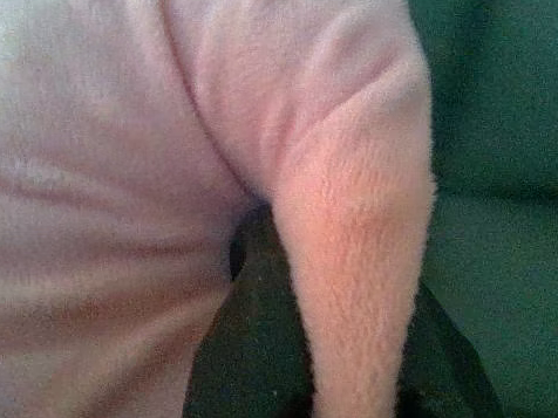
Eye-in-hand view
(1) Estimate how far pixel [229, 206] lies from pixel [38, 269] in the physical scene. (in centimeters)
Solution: 3.7
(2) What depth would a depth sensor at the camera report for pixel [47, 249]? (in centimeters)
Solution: 8.9
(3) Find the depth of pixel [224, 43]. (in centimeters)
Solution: 8.8
